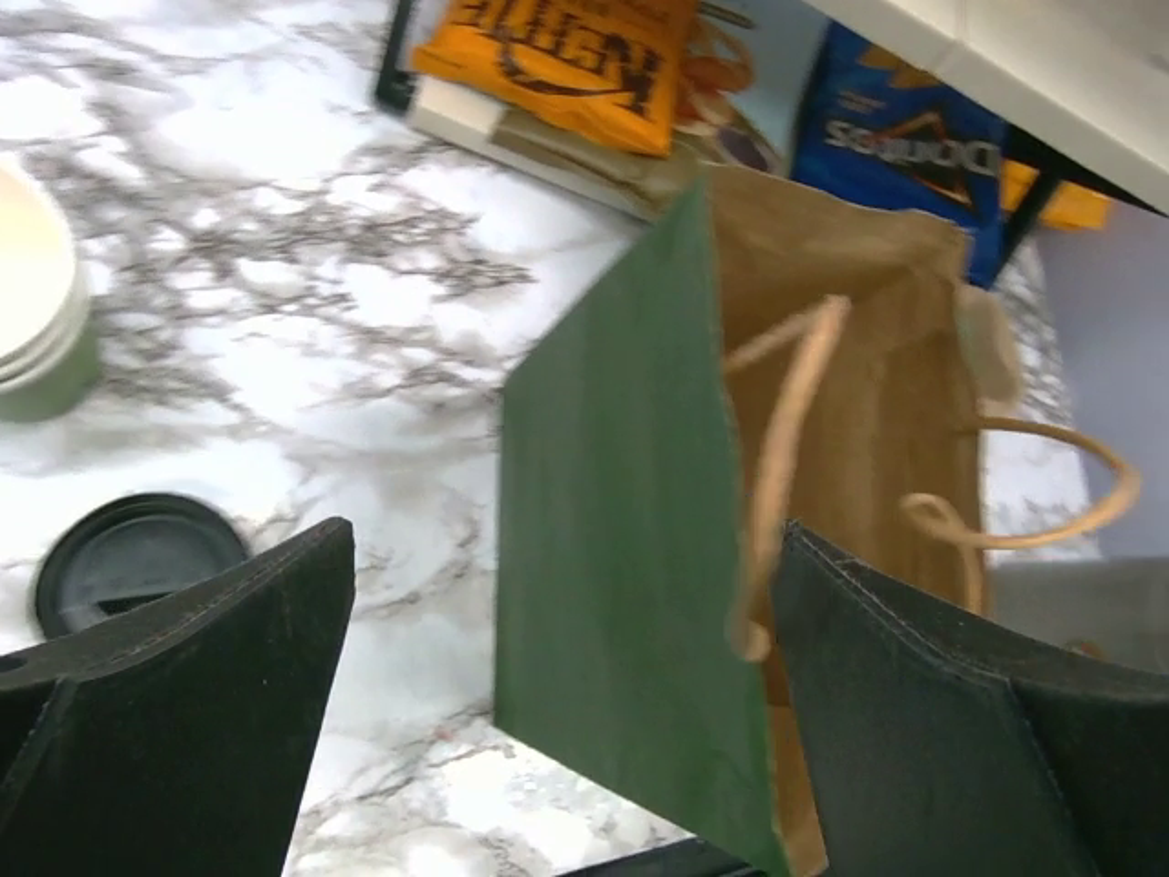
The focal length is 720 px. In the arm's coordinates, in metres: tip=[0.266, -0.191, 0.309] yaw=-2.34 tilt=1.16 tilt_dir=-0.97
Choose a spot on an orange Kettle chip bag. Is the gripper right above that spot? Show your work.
Orange Kettle chip bag: at (590, 64)
Where the gripper would land: (359, 592)
Offset right in the image: about 0.103 m
Offset up in the image: about 0.325 m
Image right, in the arm's axes = (cos(yaw), sin(yaw)) = (cos(-2.34), sin(-2.34)) = (-0.696, -0.718)
Image up, in the arm's axes = (-sin(yaw), cos(yaw)) = (0.718, -0.696)
Move = offset right * image right + offset up * image up = 0.103 * (-0.696, -0.718) + 0.325 * (0.718, -0.696) = (0.162, -0.300) m
Goal = tip + move = (0.266, -0.191) + (0.162, -0.300) = (0.428, -0.491) m
Length of the move = sqrt(0.162^2 + (-0.300)^2) = 0.341 m
Lined up (within 0.02 m)? 0.341 >= 0.02, so no
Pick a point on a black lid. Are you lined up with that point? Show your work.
Black lid: at (148, 547)
Where the gripper would land: (359, 592)
Offset right in the image: about -0.106 m
Offset up in the image: about 0.019 m
Image right, in the arm's axes = (cos(yaw), sin(yaw)) = (cos(-2.34), sin(-2.34)) = (-0.696, -0.718)
Image up, in the arm's axes = (-sin(yaw), cos(yaw)) = (0.718, -0.696)
Move = offset right * image right + offset up * image up = -0.106 * (-0.696, -0.718) + 0.019 * (0.718, -0.696) = (0.087, 0.063) m
Goal = tip + move = (0.266, -0.191) + (0.087, 0.063) = (0.353, -0.128) m
Length of the move = sqrt(0.087^2 + 0.063^2) = 0.107 m
Lined up (within 0.02 m)? 0.107 >= 0.02, so no
